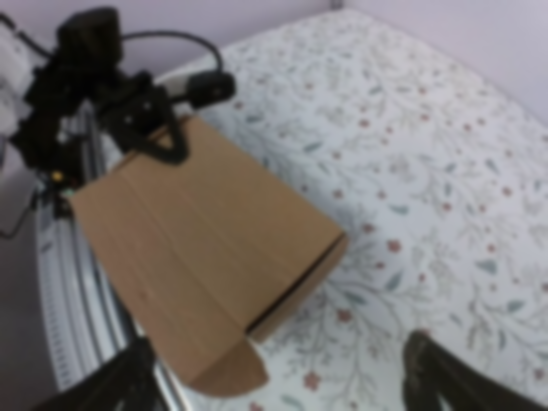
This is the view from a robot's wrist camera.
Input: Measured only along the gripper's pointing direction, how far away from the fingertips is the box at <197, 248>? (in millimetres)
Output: about 99 mm
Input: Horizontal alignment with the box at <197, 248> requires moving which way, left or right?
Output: left
